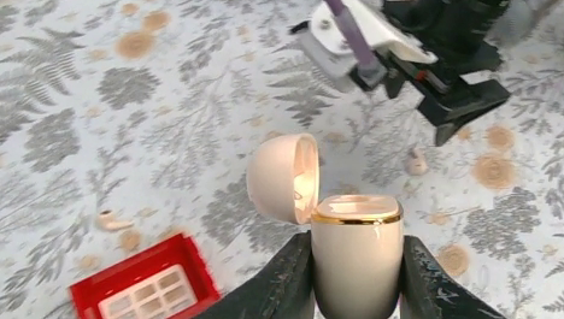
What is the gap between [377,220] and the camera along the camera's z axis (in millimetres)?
115

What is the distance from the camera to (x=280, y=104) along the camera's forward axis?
1.811 ft

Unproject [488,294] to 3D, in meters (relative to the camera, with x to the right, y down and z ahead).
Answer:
(0.179, 0.117, 0.424)

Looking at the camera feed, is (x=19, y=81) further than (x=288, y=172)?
Yes

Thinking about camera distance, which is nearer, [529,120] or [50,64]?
[529,120]

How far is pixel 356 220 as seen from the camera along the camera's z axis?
11.5 cm

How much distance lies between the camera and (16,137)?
1.827 feet

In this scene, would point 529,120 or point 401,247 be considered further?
point 529,120

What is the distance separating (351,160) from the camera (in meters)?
0.508

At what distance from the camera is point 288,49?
591 millimetres

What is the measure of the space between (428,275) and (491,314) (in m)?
0.023

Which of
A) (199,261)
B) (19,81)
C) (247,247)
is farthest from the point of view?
(19,81)

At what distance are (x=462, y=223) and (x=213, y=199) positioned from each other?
0.233m

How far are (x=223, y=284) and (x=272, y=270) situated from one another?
354mm

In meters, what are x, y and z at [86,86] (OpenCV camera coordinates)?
(-0.202, -0.076, 0.586)

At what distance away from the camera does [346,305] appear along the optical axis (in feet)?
0.389

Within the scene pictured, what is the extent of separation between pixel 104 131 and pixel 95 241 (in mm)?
120

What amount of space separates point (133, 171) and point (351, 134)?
214 millimetres

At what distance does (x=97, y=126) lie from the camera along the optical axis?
556 mm

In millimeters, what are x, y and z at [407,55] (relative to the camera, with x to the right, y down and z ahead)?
(79, -65, 320)

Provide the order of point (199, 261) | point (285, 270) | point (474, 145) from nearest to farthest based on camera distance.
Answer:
point (285, 270)
point (199, 261)
point (474, 145)

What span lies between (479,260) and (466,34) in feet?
0.689

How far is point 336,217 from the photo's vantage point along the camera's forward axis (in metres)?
0.117
